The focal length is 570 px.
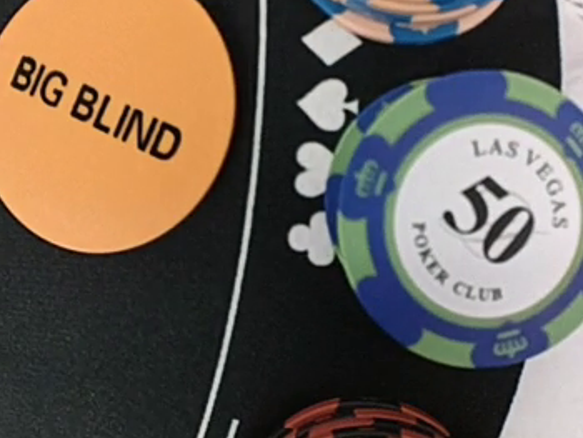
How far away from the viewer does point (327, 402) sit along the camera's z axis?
0.094 meters

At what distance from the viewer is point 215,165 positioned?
91 mm

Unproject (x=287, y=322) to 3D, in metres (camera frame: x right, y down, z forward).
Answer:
(-0.001, 0.017, 0.095)

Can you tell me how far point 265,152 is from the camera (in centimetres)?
9.3

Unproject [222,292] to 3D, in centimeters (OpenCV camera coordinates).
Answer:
(-1.2, 1.2, 9.6)

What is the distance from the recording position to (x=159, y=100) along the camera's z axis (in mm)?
91

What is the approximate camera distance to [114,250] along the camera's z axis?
0.095 m

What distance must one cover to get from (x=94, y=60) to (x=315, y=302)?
5.5cm

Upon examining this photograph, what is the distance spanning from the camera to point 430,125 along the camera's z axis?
70 millimetres

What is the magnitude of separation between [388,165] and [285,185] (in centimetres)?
2.6

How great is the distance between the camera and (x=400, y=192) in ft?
0.234

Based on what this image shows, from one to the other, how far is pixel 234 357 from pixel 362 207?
40 mm

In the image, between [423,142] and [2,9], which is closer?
[423,142]

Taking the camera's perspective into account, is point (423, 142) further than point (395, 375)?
No

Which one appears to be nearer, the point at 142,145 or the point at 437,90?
the point at 437,90

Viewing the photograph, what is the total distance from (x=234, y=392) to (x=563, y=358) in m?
0.059

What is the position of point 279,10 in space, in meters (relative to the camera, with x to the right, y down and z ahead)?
(-0.003, -0.034, 0.091)

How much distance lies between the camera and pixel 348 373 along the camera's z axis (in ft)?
0.311

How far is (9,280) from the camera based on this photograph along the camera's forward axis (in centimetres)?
10.0

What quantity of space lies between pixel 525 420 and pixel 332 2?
81 mm
